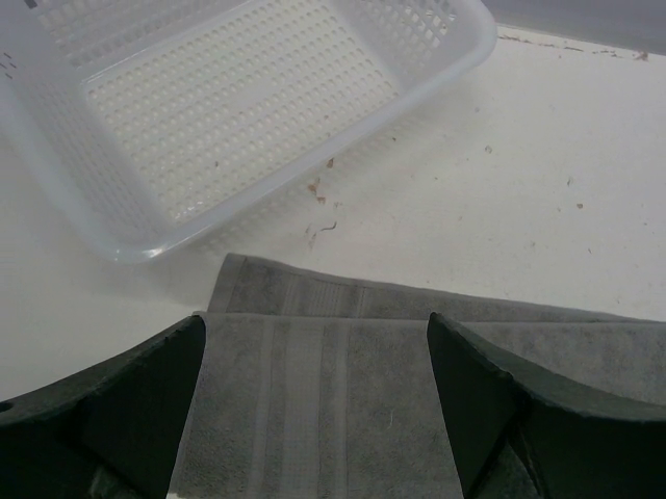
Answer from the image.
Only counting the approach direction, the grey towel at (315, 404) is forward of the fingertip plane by 4.6 centimeters.
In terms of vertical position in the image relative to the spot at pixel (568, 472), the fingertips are further up.
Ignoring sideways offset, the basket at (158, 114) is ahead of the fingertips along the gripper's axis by 27.0 centimeters.
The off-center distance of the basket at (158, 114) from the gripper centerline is 16.1 centimeters to the left.
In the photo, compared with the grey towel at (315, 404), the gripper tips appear higher.
